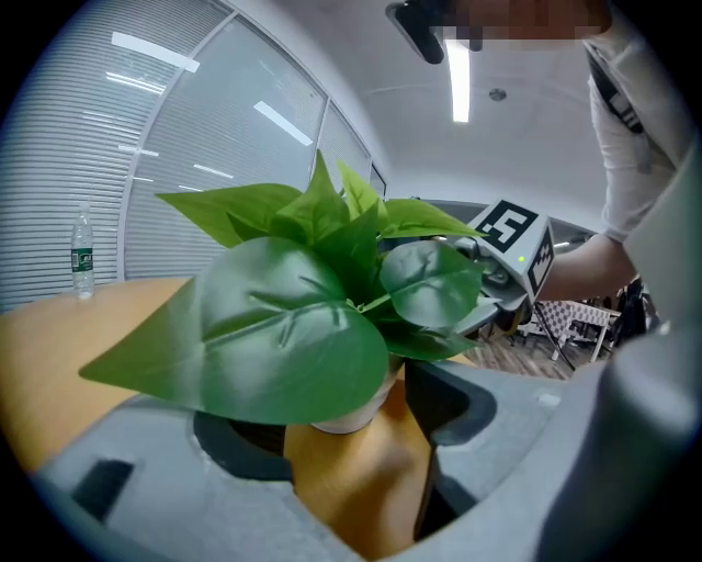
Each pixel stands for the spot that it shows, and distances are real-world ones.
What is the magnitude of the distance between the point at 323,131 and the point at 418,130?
2393 millimetres

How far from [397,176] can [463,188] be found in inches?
51.64

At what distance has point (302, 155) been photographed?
1104mm

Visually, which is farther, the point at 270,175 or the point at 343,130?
the point at 343,130

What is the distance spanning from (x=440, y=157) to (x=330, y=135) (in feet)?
8.306

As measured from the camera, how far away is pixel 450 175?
2604mm

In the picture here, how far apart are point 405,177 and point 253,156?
3036 millimetres

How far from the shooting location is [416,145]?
2756mm

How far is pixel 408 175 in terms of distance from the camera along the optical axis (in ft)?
9.612

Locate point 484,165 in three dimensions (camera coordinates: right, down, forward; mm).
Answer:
(2508, -2156, 2286)

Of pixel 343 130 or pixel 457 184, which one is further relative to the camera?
pixel 457 184

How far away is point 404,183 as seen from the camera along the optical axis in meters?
2.982

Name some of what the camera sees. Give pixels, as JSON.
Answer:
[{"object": "bottle", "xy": [81, 251]}, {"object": "white flower pot", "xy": [350, 418]}]

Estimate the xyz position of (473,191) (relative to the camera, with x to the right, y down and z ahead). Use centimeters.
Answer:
(223.2, -160.5, 245.7)

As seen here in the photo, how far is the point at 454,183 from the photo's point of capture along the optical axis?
2593mm

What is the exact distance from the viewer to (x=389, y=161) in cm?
289.0

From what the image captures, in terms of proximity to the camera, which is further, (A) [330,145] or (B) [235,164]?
(A) [330,145]

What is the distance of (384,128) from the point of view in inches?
94.74
